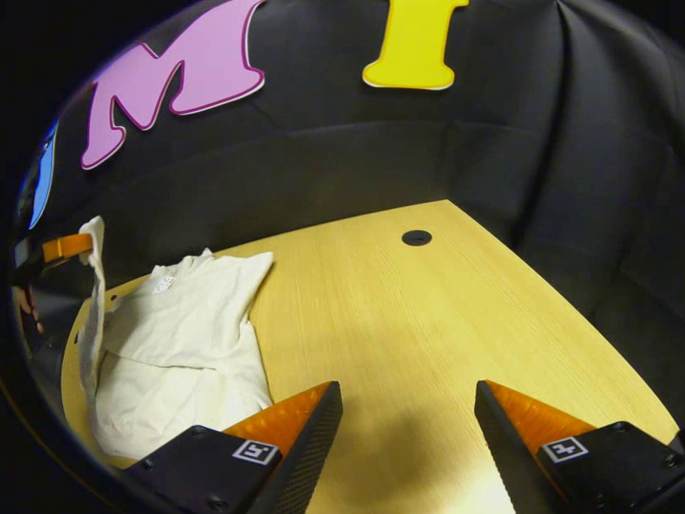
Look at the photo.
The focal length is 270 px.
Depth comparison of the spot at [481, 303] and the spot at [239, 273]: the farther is the spot at [239, 273].
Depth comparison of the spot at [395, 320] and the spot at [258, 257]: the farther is the spot at [258, 257].
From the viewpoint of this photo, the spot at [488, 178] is 20.9 in away.
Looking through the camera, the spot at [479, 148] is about 18.5 in away.
